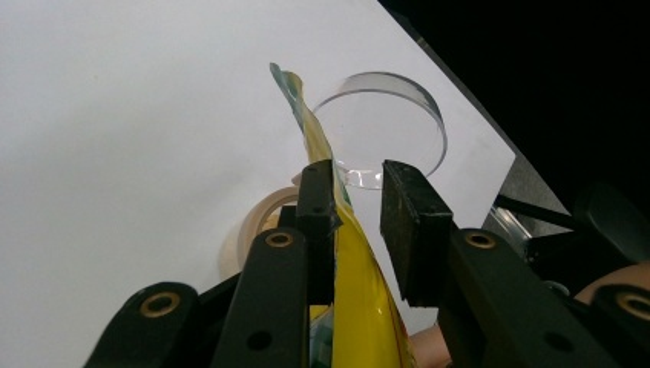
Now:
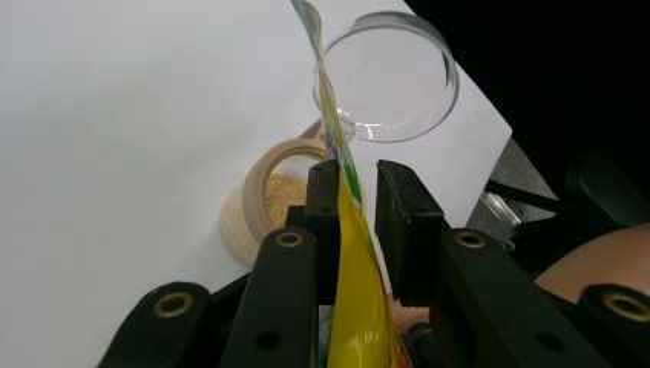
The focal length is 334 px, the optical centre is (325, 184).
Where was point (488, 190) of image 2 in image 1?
[497, 206]
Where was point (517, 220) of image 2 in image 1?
[528, 235]
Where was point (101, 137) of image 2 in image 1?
[105, 181]
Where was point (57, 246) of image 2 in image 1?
[59, 292]
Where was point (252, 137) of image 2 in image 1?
[251, 175]
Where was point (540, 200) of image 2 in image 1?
[551, 215]
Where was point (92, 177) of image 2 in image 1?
[95, 221]
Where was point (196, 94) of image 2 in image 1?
[198, 134]
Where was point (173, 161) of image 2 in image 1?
[174, 203]
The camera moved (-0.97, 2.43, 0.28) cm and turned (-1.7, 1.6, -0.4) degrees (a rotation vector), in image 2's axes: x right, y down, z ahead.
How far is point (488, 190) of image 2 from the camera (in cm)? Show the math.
Match in image 1: (497, 206)
Lens distortion: small
With the camera's turn undone = (497, 206) rotated by (1.7, -1.6, 0.4) degrees = (485, 197)
Shift in y = 197 − 190 = 7 px, too small to triangulate
Depth ≈ 139.6 cm
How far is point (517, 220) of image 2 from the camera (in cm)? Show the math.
Match in image 1: (528, 235)
Lens distortion: small
With the camera's turn undone = (528, 235) rotated by (1.7, -1.6, 0.4) degrees = (514, 226)
Shift in y = 226 − 220 = 6 px, too small to triangulate
Depth ≈ 141.4 cm
